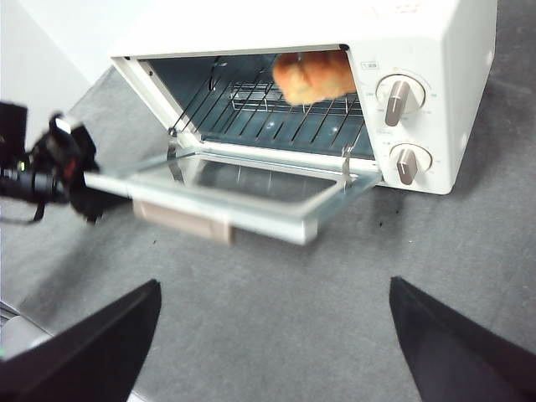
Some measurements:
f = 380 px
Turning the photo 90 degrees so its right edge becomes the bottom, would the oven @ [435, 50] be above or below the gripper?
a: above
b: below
b
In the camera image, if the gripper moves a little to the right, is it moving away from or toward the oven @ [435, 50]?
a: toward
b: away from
a
